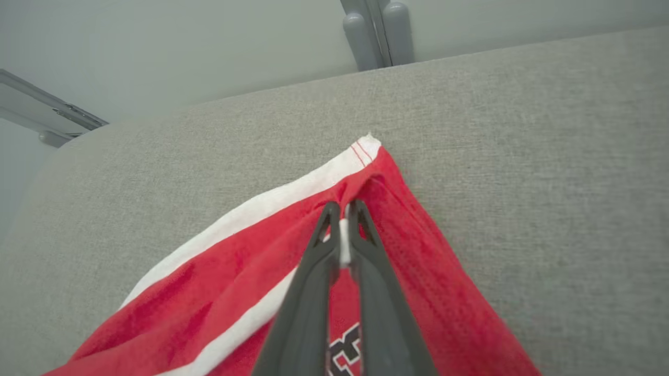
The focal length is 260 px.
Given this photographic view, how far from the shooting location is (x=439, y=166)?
0.167 meters

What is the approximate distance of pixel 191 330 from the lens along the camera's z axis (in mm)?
154

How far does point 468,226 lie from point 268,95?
0.216m

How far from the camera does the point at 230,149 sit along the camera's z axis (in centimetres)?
23.7

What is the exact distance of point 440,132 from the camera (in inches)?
7.07

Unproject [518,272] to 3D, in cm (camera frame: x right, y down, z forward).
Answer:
(9.3, 4.3, 12.8)

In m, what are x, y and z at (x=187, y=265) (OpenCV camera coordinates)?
(-0.101, 0.054, 0.177)

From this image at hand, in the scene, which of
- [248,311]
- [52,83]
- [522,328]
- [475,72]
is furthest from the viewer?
[52,83]

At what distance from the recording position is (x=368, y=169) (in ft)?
0.545

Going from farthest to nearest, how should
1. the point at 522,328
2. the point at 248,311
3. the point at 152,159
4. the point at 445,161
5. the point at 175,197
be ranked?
the point at 152,159 → the point at 175,197 → the point at 445,161 → the point at 248,311 → the point at 522,328

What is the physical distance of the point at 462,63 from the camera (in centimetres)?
20.2

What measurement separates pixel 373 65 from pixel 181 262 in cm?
47.3

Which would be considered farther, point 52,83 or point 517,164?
point 52,83

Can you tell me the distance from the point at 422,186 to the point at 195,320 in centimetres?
16.3

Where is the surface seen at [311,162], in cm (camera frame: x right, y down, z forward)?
(-1.7, -2.0, 20.1)

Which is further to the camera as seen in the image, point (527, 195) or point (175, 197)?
point (175, 197)

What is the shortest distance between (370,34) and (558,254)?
0.450m

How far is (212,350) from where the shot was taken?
0.143 m

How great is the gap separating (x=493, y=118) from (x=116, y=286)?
0.321 meters

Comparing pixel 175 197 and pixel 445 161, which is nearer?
pixel 445 161

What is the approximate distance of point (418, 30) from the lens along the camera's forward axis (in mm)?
434

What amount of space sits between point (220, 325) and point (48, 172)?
16.35 inches

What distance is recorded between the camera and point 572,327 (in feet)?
0.369
